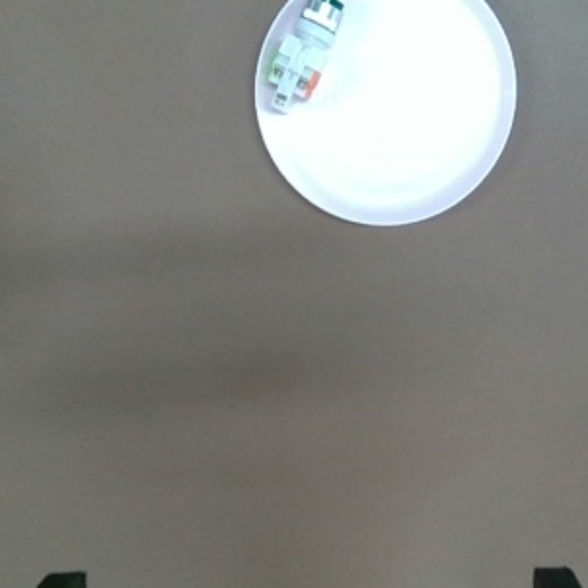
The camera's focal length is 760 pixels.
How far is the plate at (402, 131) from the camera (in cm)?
54.1
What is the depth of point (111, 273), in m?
0.585
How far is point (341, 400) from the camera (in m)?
0.607
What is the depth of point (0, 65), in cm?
54.8
